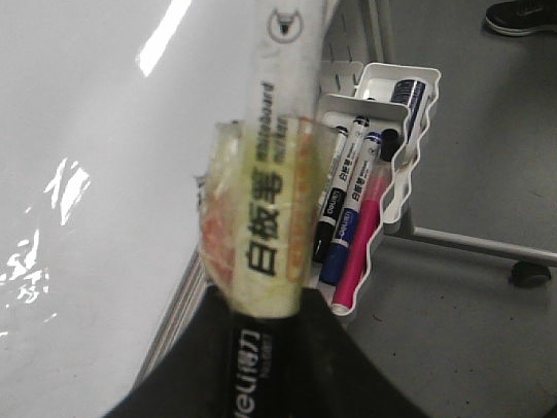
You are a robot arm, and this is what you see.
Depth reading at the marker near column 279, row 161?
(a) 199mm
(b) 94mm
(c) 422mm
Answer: b
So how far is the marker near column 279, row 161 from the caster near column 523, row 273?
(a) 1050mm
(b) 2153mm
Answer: a
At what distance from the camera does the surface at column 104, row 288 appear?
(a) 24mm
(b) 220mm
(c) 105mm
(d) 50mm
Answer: b
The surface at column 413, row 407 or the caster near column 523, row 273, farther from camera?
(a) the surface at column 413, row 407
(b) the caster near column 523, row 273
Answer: b
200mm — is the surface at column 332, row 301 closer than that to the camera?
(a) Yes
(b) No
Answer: b
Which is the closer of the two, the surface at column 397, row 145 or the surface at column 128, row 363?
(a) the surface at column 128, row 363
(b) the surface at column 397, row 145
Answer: a
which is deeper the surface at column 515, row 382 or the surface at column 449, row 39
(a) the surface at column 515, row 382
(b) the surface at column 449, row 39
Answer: b
